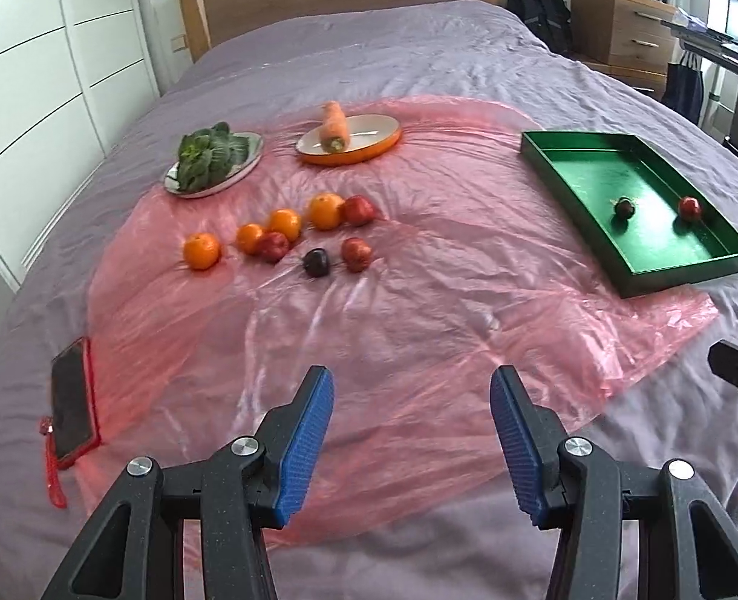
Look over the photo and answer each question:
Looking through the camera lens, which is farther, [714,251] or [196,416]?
[714,251]

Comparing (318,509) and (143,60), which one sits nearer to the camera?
(318,509)

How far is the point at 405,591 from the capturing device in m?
0.175

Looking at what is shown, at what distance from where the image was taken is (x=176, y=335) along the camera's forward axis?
1.098 ft

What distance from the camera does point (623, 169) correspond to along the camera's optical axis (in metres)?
0.436

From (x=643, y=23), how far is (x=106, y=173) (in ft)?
7.278

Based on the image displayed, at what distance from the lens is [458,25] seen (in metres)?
1.111

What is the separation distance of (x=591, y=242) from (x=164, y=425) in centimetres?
44.5

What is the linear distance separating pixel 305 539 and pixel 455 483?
0.345ft

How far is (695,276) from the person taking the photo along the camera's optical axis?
276 millimetres

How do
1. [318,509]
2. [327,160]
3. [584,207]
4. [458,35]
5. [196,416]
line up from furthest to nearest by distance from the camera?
[458,35]
[327,160]
[584,207]
[196,416]
[318,509]

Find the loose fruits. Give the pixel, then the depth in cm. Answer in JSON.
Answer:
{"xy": [325, 212], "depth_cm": 41.1}

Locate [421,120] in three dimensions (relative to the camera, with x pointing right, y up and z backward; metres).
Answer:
(0.084, 0.303, -0.575)

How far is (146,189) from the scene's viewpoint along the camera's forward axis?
56.6 centimetres

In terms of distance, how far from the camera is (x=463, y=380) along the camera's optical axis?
0.265 metres

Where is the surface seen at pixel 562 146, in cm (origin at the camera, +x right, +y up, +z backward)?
(29.1, 23.3, -47.6)

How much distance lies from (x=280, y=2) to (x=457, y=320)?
177.6cm

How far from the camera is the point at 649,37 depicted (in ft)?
3.568
